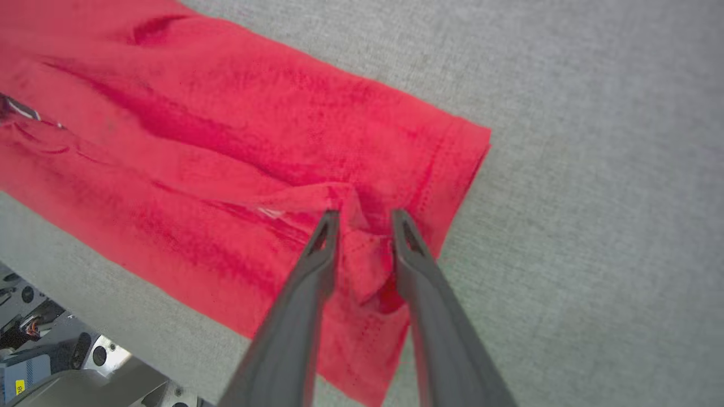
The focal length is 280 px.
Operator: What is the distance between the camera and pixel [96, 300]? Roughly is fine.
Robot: approx. 157 millimetres
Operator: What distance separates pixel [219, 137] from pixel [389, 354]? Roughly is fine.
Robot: approx. 128 millimetres
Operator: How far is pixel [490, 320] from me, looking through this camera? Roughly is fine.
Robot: approx. 127 millimetres
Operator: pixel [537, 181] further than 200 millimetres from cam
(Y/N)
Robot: N
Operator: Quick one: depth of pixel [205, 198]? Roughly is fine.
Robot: approx. 136 millimetres
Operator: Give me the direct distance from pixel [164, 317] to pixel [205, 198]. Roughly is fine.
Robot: approx. 74 millimetres
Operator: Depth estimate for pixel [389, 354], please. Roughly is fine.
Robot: approx. 119 millimetres
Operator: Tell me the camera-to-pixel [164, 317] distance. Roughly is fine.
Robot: approx. 149 millimetres
